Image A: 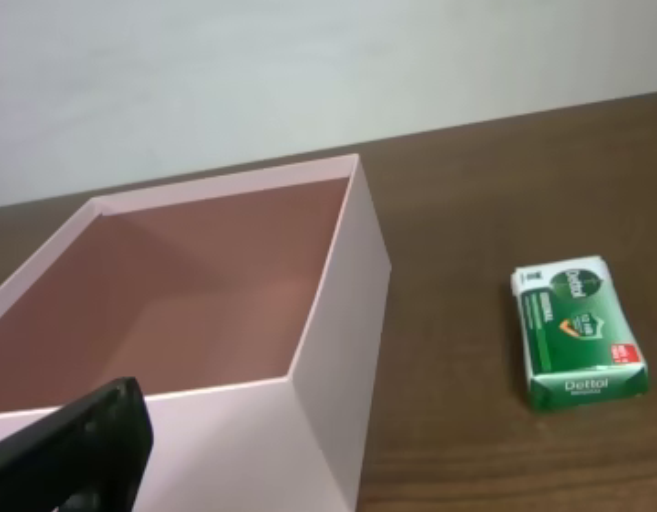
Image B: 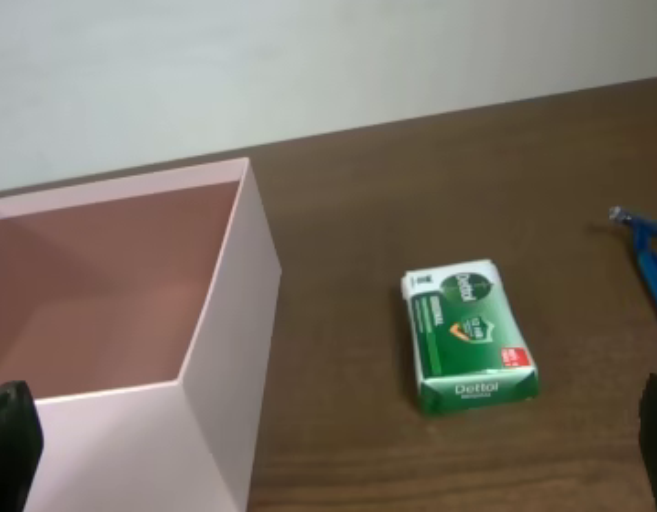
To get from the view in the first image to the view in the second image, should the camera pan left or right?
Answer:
right
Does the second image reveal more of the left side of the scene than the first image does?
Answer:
no
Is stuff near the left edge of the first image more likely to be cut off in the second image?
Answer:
yes
